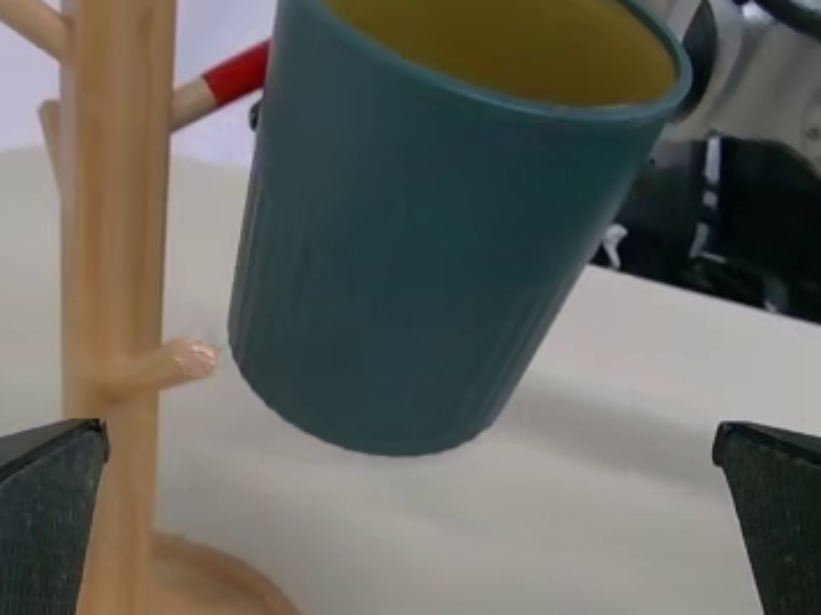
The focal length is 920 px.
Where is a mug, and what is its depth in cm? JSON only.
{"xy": [468, 102], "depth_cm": 16.8}
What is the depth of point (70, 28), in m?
0.18
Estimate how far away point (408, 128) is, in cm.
17.5
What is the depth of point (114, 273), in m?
0.20
